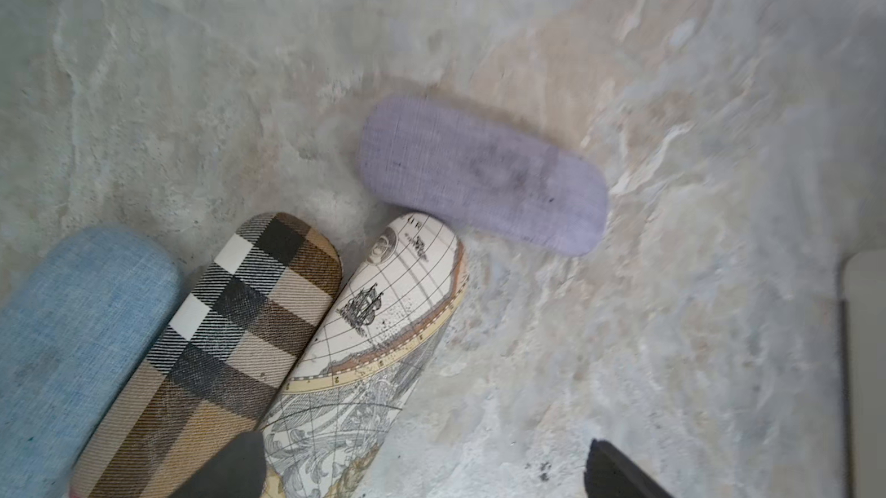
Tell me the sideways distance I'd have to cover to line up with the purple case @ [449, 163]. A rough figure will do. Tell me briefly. Close to 12 millimetres to the right.
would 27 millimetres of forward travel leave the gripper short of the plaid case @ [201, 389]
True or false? true
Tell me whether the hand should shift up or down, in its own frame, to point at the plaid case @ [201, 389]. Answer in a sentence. Shift down.
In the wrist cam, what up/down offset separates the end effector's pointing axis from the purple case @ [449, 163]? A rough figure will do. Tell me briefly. A correction of 21 millimetres up.
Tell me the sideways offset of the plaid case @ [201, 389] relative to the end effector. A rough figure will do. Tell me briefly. 105 millimetres to the left, more or less.
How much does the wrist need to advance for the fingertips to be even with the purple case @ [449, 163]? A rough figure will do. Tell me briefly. 148 millimetres forward.
